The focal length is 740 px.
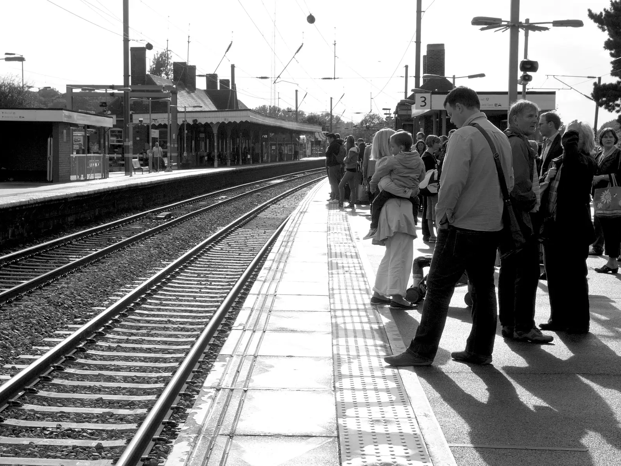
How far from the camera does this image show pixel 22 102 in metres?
67.9

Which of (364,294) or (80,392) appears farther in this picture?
(364,294)

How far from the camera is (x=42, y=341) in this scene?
6466 millimetres

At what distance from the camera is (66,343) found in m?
6.04

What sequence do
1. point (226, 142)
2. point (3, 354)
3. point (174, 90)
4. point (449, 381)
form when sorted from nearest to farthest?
point (449, 381) → point (3, 354) → point (174, 90) → point (226, 142)

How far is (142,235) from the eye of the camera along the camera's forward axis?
1432 cm

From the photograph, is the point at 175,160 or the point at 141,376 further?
the point at 175,160

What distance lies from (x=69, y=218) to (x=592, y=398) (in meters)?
14.1

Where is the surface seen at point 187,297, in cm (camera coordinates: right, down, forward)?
(-142, 75, 852)

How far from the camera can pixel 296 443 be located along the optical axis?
3871mm

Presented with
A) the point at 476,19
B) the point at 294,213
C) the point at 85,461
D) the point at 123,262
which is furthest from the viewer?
the point at 294,213

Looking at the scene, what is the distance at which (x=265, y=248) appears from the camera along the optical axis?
1217 cm

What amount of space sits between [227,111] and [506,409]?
4392 centimetres

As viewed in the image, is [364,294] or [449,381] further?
[364,294]

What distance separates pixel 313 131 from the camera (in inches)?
3056

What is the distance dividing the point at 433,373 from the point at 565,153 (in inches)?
91.9

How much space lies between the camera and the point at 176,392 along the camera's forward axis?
4.81 meters

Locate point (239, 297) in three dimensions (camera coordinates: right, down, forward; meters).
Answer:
(-0.81, 0.73, 8.39)

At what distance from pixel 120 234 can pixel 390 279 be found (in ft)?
29.8

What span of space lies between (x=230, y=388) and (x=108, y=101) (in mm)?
62255

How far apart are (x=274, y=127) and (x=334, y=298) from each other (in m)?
53.1

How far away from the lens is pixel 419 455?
3671 mm

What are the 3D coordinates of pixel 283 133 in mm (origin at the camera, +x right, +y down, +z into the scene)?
(-2629, -9540, 70746)
